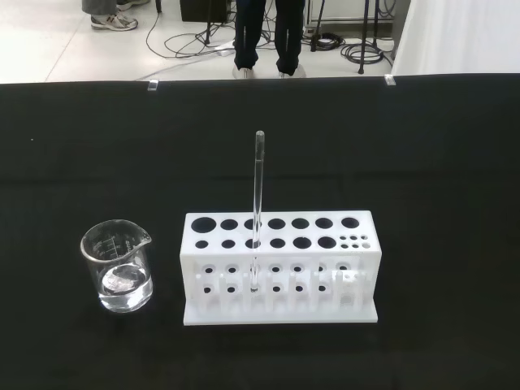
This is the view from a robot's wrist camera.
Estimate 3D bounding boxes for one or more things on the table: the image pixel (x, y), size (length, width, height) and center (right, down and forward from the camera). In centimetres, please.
- white test tube rack: [318, 266]; [22.5, 9.6, 9.0]; [2.3, 8.9, 59.9] cm
- glass beaker: [114, 250]; [7.1, 6.8, 9.9]; [-16.6, 8.7, 59.4] cm

